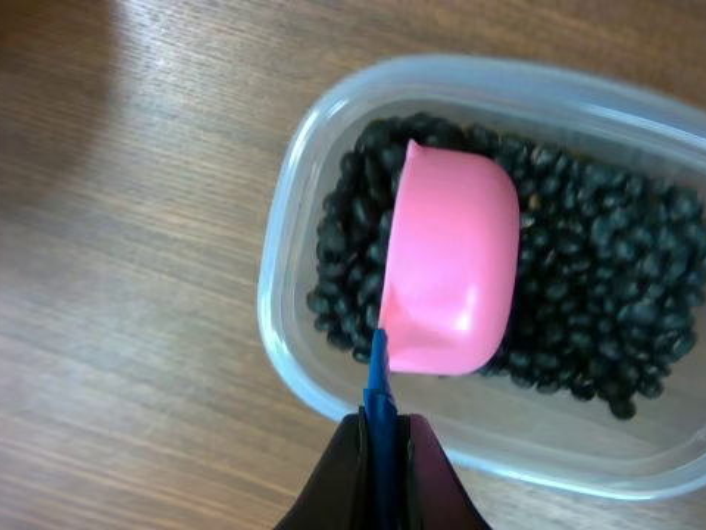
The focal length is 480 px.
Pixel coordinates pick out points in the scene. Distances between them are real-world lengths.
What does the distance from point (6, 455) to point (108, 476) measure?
0.199 ft

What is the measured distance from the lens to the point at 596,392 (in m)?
0.177

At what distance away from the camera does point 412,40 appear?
190mm

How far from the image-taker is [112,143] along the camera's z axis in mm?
223

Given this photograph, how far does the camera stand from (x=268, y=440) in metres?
0.251

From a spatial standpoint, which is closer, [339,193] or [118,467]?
[339,193]

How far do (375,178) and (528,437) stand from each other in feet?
0.505

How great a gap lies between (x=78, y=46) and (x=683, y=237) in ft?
0.832

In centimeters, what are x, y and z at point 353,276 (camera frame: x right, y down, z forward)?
(0.1, 0.4, 16.6)

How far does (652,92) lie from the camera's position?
17.7 centimetres

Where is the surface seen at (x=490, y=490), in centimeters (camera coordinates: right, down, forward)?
(7.0, 11.5, 23.7)

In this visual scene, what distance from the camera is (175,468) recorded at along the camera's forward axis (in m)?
0.265

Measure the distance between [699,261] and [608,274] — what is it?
0.029m

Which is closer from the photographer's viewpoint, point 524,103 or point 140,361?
point 524,103

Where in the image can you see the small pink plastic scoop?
(452, 258)

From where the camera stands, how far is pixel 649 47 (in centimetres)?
17.6

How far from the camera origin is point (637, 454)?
0.219 metres

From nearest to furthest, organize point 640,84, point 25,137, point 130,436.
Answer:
point 640,84 < point 25,137 < point 130,436
